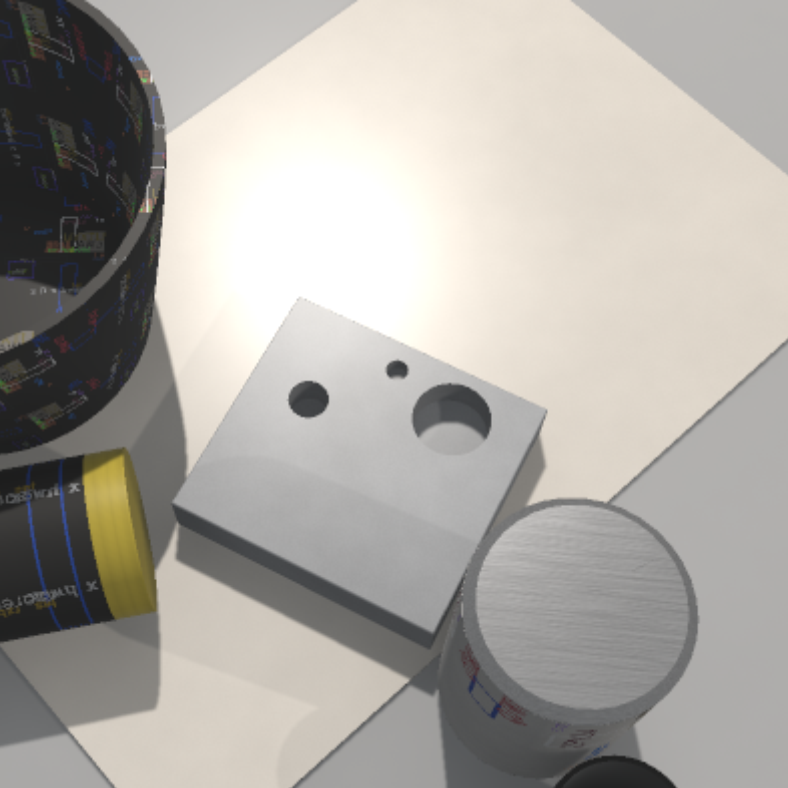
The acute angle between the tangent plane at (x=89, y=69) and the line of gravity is 10°.
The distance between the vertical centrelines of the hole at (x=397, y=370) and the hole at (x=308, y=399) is 1.5 inches.
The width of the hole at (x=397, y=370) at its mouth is 0.4 inches.
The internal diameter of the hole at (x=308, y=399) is 0.7 inches.
